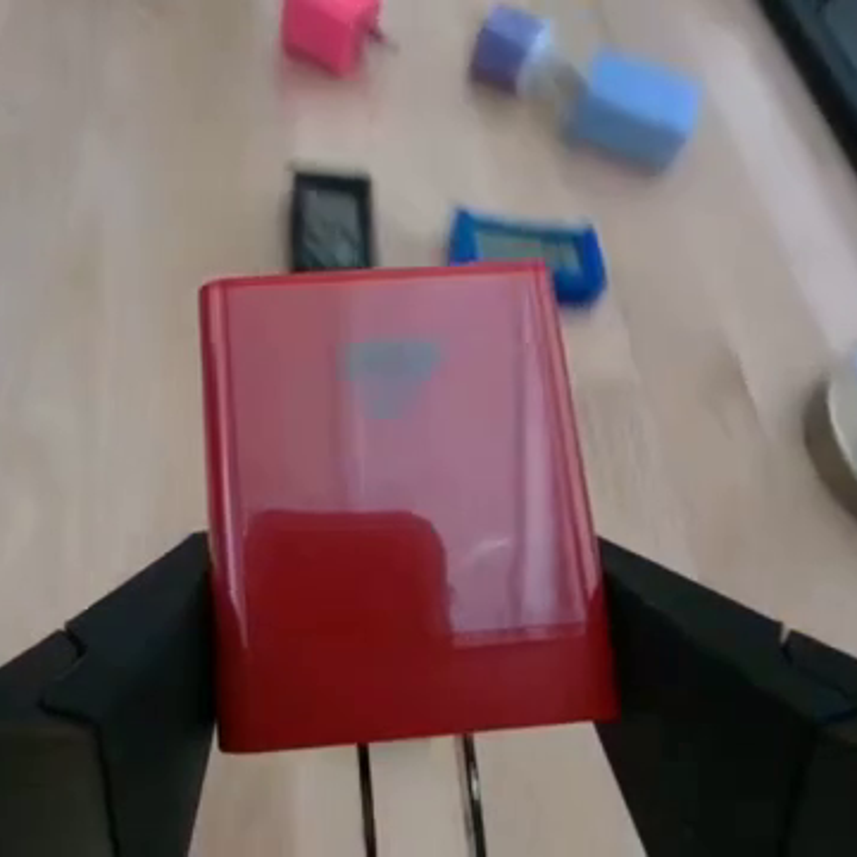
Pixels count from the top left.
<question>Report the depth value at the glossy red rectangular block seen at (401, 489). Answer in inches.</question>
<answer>around 3.4 in</answer>
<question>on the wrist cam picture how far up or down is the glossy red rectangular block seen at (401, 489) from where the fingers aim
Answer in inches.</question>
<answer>up by 0.7 in</answer>
